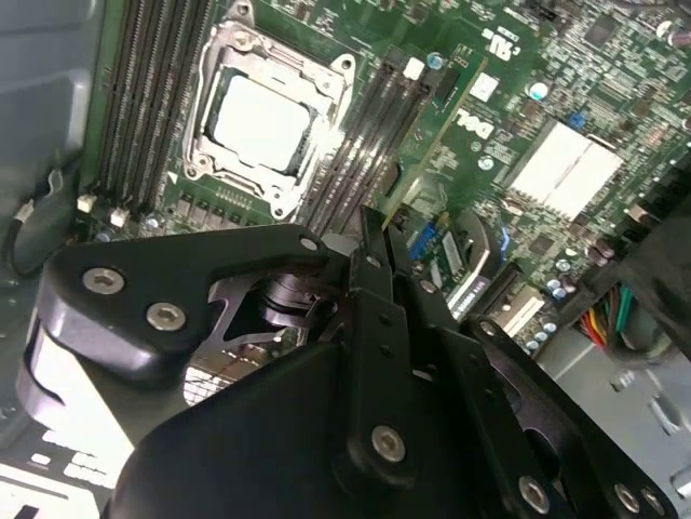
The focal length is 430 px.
pixel (125,284) vs the ram at (391,117) nearer ... pixel (125,284)
straight-line distance the ram at (391,117) to pixel (505,167) (mm) ... 71
camera depth of pixel (301,151) (mm) ... 238
pixel (113,350) depth estimate (mm) ... 68
pixel (125,284) to pixel (301,151) straight line (mm) ... 174
pixel (458,396) depth from viewpoint (mm) ... 86
pixel (450,487) depth from viewpoint (mm) ... 70
pixel (505,167) z distance from camera (mm) ... 240
